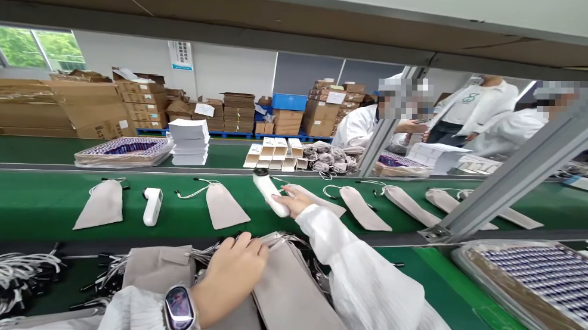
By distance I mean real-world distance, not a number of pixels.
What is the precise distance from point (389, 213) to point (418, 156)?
0.52m

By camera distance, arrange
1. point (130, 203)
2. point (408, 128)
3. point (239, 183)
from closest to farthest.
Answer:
point (130, 203) → point (239, 183) → point (408, 128)

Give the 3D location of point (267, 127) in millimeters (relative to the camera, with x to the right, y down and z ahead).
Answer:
(-480, -893, 3325)

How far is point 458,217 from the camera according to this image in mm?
436

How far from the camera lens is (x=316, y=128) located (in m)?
3.52

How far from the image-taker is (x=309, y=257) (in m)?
0.34

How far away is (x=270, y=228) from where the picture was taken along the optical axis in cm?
40.5

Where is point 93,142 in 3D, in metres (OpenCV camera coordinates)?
(-1.111, -0.168, 0.881)

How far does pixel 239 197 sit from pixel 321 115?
10.624 ft

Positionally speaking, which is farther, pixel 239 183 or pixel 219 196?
pixel 239 183

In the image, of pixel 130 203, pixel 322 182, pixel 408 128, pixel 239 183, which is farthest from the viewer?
pixel 408 128

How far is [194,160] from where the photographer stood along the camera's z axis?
0.62 m

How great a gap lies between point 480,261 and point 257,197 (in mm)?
465

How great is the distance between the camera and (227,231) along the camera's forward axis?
14.56 inches

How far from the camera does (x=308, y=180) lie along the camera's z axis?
2.173 feet

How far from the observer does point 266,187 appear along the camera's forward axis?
1.363 ft

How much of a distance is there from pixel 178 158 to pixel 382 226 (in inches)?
26.23

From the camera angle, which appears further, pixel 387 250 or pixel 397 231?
pixel 397 231

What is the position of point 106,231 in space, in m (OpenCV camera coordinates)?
(-0.377, 0.177, 0.318)

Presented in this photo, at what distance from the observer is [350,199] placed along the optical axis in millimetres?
531

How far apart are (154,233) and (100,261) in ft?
0.29

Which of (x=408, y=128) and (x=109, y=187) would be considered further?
(x=408, y=128)

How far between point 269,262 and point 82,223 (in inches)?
15.47
